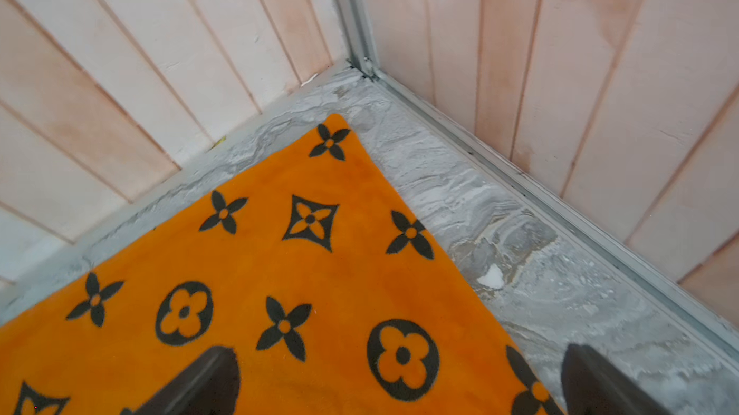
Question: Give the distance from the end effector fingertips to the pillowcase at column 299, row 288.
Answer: 24 cm

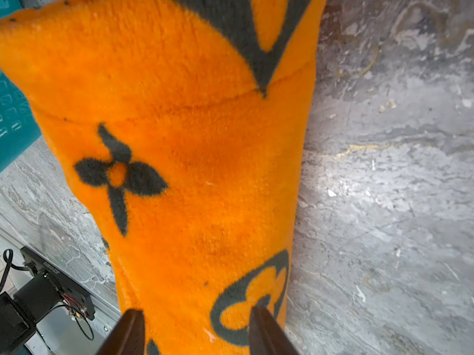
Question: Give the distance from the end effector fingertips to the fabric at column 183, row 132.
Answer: 6 cm

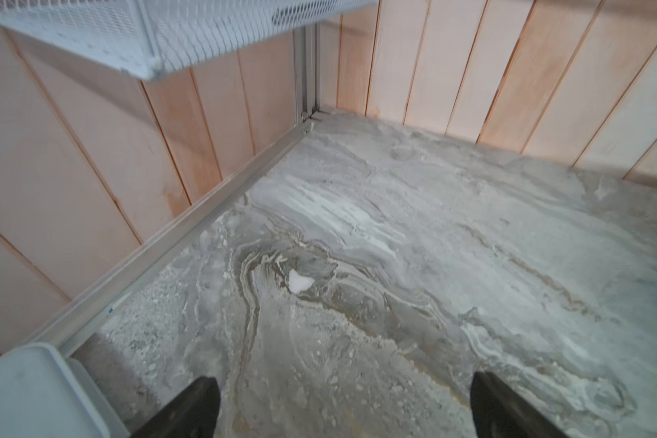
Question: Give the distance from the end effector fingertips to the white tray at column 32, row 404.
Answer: 16 cm

